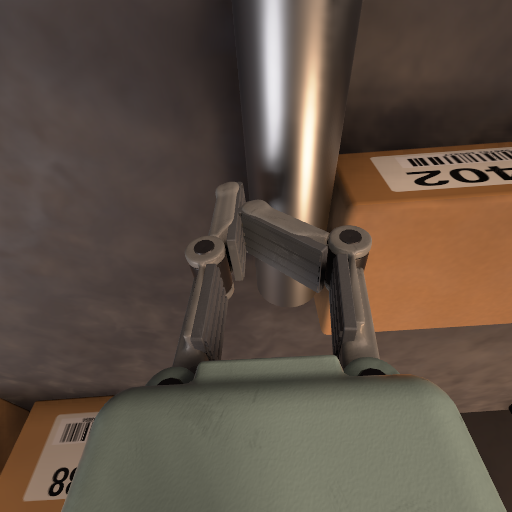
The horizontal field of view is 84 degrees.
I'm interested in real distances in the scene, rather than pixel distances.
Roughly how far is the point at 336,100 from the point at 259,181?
5.0 centimetres

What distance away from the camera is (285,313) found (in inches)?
12.31

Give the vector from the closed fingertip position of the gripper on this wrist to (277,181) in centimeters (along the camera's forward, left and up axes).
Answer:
(0.5, -0.7, 1.9)

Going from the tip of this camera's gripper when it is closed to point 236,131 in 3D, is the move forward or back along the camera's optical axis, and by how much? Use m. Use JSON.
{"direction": "forward", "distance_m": 0.034}

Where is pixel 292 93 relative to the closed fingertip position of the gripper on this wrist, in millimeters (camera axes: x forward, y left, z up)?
(-25, -11, 45)

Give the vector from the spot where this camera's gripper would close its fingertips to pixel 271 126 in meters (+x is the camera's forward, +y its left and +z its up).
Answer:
(-0.013, -0.003, 0.038)

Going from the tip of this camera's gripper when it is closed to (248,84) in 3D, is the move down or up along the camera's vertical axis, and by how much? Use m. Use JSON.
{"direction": "up", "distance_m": 0.053}

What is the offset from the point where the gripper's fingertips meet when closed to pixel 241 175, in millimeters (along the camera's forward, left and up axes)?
(55, 14, 36)

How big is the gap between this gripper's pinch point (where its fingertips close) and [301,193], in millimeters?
25

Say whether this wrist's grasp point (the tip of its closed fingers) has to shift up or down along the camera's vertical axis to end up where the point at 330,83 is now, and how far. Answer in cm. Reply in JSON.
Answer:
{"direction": "up", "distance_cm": 4.9}

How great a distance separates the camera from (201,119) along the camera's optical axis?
0.163 metres

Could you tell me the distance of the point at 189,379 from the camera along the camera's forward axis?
70 mm

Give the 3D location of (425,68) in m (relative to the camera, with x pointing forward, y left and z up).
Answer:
(0.149, -0.090, 0.099)

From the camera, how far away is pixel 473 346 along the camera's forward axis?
390 mm

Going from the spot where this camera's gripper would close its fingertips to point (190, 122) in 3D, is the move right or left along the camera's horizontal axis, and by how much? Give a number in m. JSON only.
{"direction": "left", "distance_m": 0.042}

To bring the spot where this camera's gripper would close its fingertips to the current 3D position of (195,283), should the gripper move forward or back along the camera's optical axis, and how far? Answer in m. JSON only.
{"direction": "back", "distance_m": 0.041}

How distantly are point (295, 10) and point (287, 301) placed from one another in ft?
0.541

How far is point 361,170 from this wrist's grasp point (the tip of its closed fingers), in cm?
7.0

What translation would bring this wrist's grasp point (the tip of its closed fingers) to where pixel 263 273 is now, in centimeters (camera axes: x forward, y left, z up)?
(6.5, -0.2, -3.1)

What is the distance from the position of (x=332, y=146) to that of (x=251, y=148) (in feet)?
0.127
